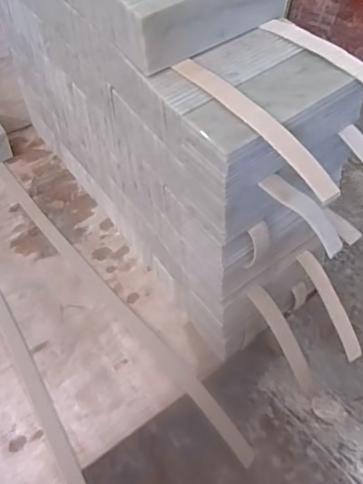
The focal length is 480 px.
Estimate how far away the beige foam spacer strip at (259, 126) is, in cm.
72.7
